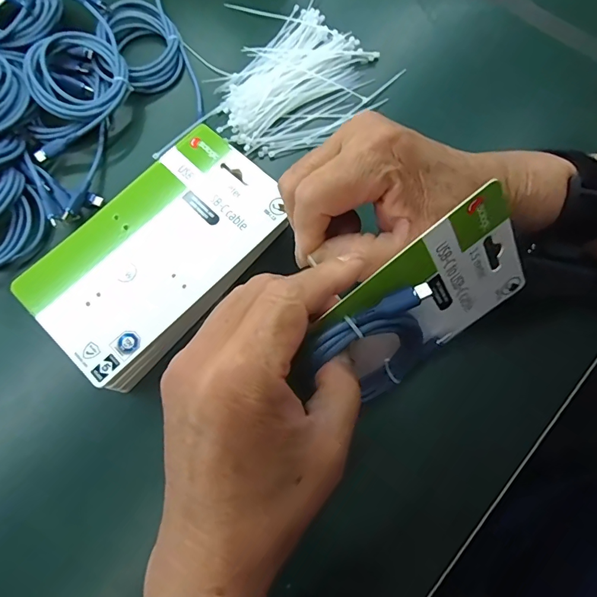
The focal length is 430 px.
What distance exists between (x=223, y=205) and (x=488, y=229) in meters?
0.178

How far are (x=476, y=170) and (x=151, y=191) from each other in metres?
0.219

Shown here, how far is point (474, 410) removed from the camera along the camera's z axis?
0.363 metres

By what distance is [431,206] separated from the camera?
0.714ft

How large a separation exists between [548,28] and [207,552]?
49.6 cm

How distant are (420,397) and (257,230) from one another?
0.672 ft

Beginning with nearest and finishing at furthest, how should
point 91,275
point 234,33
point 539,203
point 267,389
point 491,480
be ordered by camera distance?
point 267,389, point 539,203, point 91,275, point 491,480, point 234,33

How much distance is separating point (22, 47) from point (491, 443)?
0.523 m

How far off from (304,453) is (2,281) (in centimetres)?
31.2

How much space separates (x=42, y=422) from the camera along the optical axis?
0.998ft

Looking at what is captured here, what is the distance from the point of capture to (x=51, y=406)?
306 mm

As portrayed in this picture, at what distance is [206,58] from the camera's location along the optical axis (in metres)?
0.454

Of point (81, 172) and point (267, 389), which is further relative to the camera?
point (81, 172)

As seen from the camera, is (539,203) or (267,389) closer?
(267,389)

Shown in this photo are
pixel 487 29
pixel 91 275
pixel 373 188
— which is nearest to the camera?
pixel 373 188

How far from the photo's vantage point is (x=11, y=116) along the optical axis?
346 millimetres

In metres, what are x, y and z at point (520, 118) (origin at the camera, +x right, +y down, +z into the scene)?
(0.214, -0.173, 0.409)

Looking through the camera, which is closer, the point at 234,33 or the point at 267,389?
the point at 267,389

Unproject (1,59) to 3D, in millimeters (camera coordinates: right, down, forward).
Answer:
(-239, -192, 342)

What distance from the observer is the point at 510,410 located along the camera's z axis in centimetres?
35.4

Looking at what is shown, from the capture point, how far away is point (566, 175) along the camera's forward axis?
0.246 metres

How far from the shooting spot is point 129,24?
1.267 feet

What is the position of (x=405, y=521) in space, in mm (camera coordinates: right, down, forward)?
(83, 174, 332)
